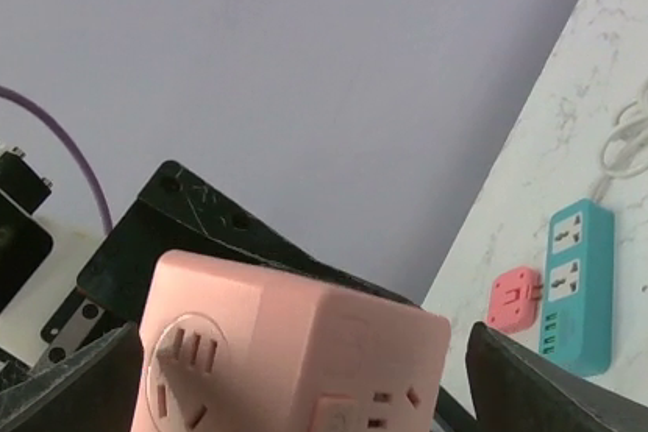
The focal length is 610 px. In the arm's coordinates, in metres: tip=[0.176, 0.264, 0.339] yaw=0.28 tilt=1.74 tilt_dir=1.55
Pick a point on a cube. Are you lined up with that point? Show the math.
Cube: pixel (284, 412)
Going straight down, the gripper lands at: (303, 340)
Gap right in the image ≈ 0.000 m
Gap up in the image ≈ -0.026 m
Image right, in the arm's axes = (cos(yaw), sin(yaw)) = (cos(0.28), sin(0.28)) = (0.961, 0.276)
Image up, in the arm's axes = (-sin(yaw), cos(yaw)) = (-0.276, 0.961)
Move = gap right × image right + gap up × image up = 0.000 × (0.961, 0.276) + (-0.026) × (-0.276, 0.961) = (0.007, -0.025) m
Goal = tip + move = (0.176, 0.264) + (0.007, -0.025) = (0.183, 0.239) m
Distance to move = √(0.007² + (-0.025)²) = 0.026 m
Lined up (within 0.02 m)? 0.026 ≥ 0.02, so no
